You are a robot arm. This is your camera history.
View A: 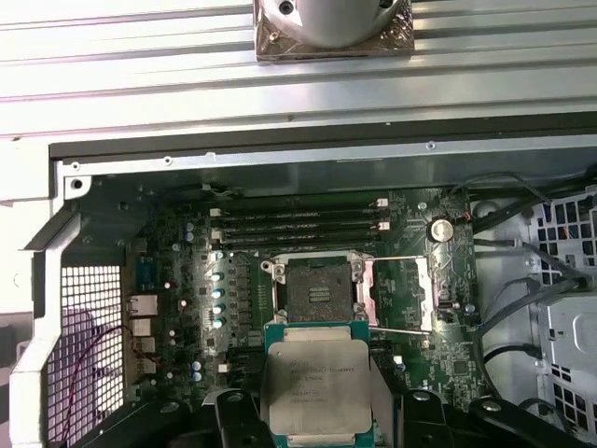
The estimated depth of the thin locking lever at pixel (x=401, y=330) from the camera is 0.33 m.
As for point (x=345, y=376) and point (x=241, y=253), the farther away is point (x=241, y=253).
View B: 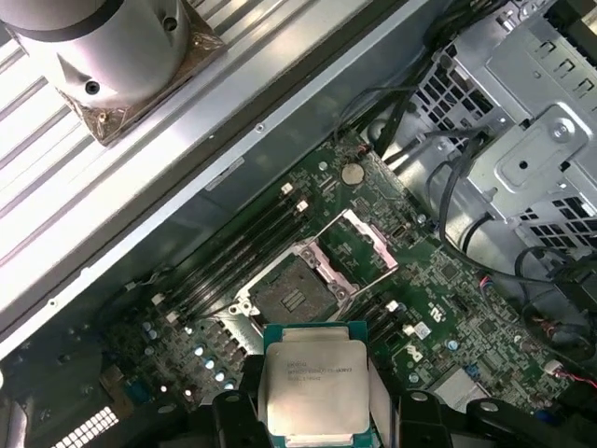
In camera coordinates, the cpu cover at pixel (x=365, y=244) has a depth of 0.33 m.
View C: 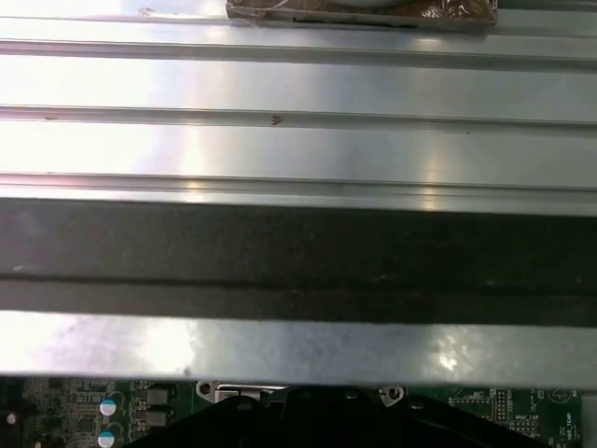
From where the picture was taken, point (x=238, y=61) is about 0.22 m away.
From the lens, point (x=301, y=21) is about 0.22 m away.
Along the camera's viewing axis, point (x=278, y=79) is 0.22 m out.
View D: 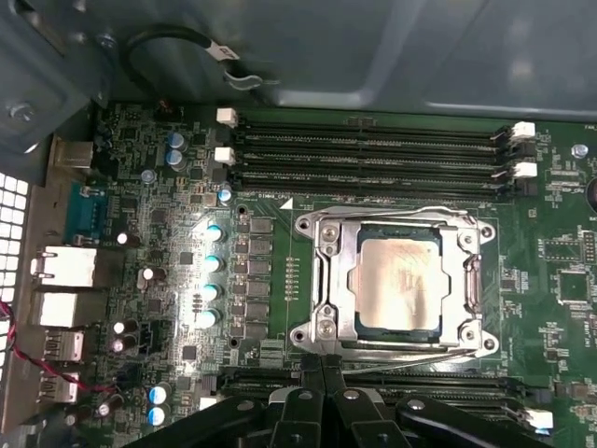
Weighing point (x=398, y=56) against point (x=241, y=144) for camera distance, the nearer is point (x=398, y=56).
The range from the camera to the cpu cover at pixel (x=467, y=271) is 0.18 m.
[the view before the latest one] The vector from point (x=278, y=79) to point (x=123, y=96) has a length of 0.09 m.
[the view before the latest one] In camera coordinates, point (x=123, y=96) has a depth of 0.22 m.
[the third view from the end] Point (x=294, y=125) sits 0.24 m from the camera.
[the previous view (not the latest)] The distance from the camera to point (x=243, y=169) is 0.22 m.
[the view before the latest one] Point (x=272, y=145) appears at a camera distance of 0.22 m.
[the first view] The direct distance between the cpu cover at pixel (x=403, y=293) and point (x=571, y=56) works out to 0.29 m.
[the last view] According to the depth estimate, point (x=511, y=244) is 0.19 m from the camera.
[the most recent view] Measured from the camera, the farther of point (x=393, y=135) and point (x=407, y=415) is point (x=393, y=135).
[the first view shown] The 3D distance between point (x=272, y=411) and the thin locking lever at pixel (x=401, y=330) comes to 0.21 m.
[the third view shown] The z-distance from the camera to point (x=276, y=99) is 0.22 m.
